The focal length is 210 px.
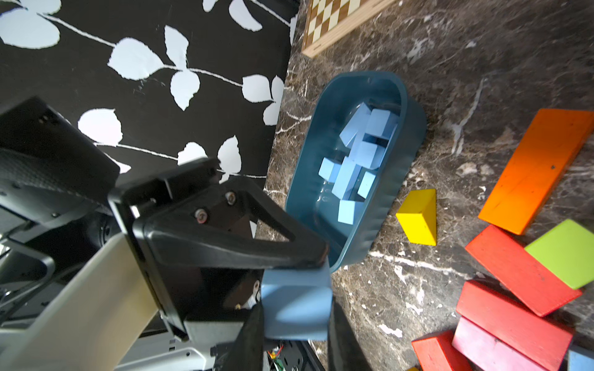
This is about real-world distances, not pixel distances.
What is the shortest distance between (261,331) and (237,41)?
0.67m

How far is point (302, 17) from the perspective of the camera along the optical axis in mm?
548

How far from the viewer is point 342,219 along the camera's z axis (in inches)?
11.84

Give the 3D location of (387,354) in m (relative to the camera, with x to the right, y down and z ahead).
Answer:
(0.115, 0.187, 0.255)

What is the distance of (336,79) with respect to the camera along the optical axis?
29.3 cm

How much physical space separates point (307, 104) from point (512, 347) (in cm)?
45.8

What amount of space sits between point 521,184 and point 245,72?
24.50 inches

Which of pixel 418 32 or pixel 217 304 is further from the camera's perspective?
pixel 418 32

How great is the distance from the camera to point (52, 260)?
0.483ft

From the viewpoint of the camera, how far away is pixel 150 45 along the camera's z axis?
1.609ft

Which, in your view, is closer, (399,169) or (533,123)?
(533,123)

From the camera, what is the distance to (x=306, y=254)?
9.5cm

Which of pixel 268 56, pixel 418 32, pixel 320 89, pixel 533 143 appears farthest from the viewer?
pixel 268 56

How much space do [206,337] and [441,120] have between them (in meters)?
0.29

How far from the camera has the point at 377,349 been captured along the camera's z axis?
26.8 cm

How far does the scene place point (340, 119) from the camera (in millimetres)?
350

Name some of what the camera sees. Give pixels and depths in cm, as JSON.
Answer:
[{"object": "held blue block", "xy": [295, 305], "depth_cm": 8.9}]

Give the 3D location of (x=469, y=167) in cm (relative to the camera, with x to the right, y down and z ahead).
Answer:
(17.4, -2.1, 20.6)
